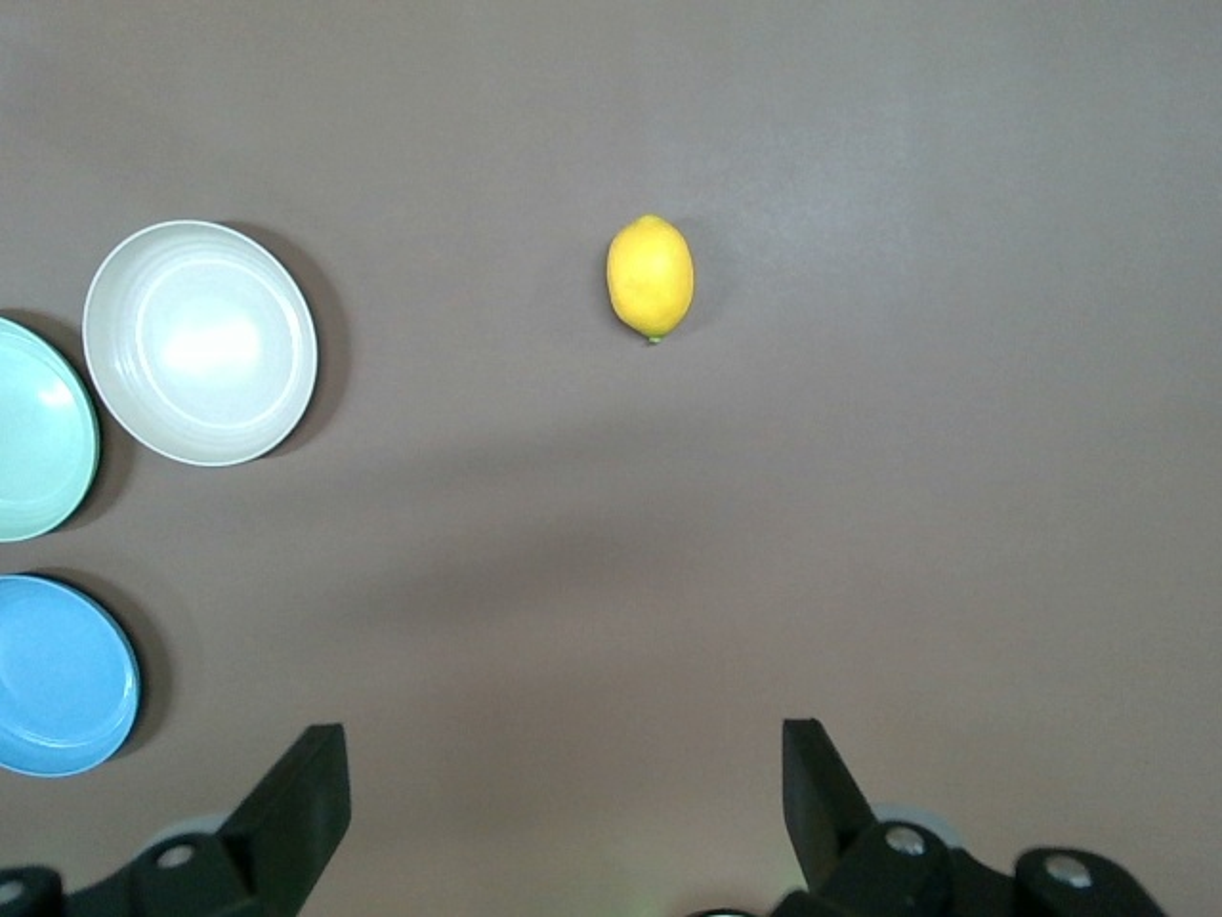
How far into the scene is the lemon, counting from the camera in m? Number only.
0.523
Teleop here, how wide is the lemon so I can set the jaws in m? Number only.
0.076
Not the pixel distance, the real one: how far is the lemon at <652, 276> from the blue plate at <69, 673> in m? Number only.
0.640
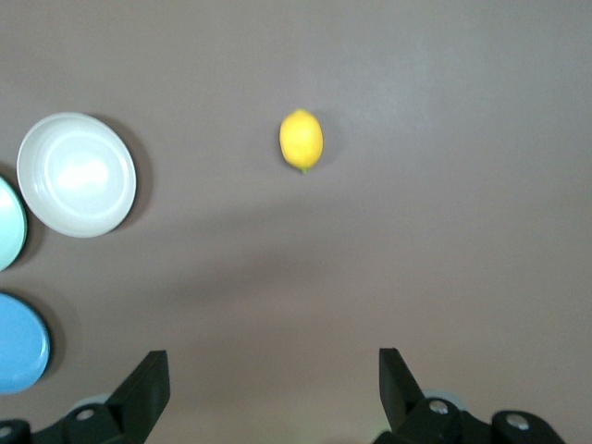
How far into the scene is the lemon, counting from the camera in m? Number only.
0.508
Not the pixel distance, the real one: how far is the lemon at <301, 134> from the blue plate at <23, 332> in m? Number only.
0.616
